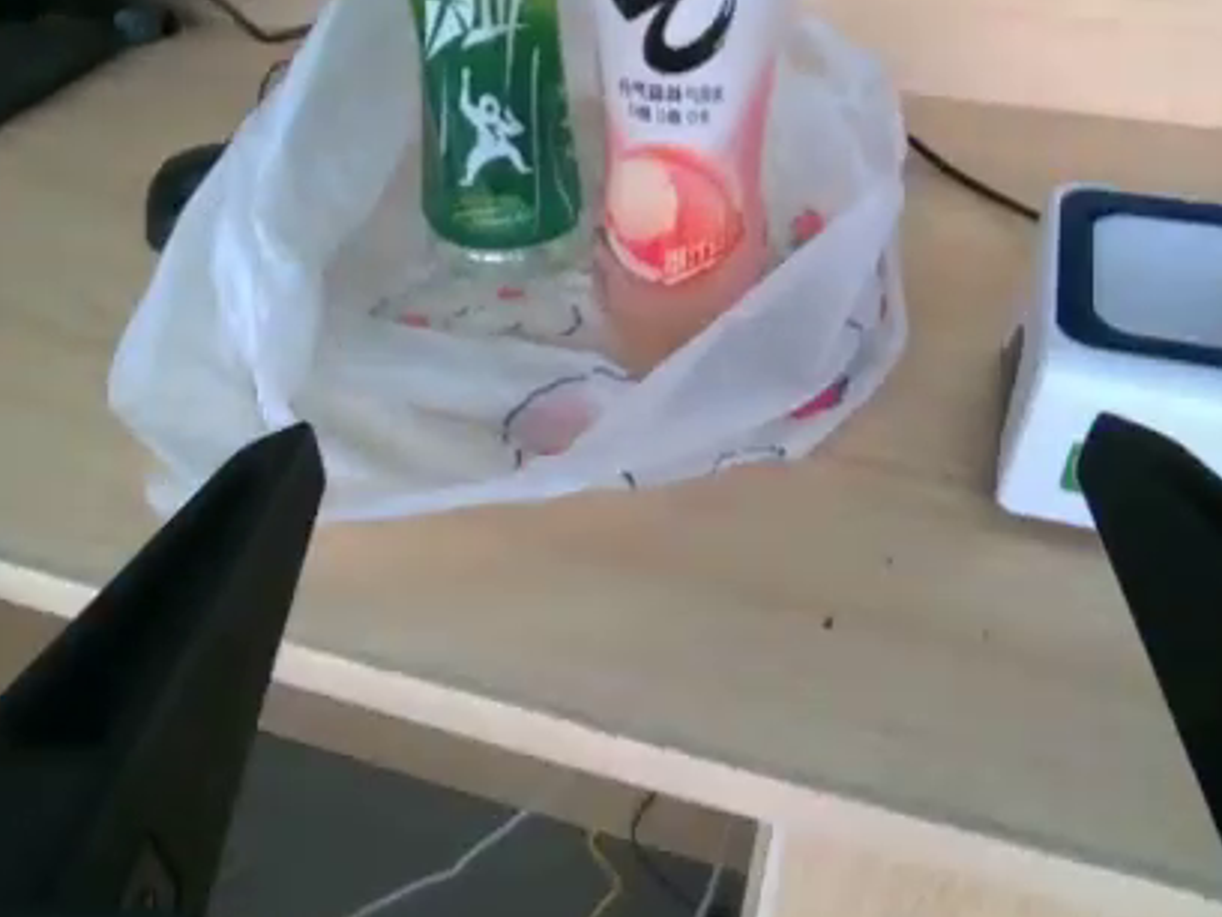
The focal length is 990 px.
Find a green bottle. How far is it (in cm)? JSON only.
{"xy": [477, 127], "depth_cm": 39.1}
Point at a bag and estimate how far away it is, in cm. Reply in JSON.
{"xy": [450, 385], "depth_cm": 35.9}
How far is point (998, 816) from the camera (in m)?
0.244
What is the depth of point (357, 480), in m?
0.294
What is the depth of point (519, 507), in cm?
32.3
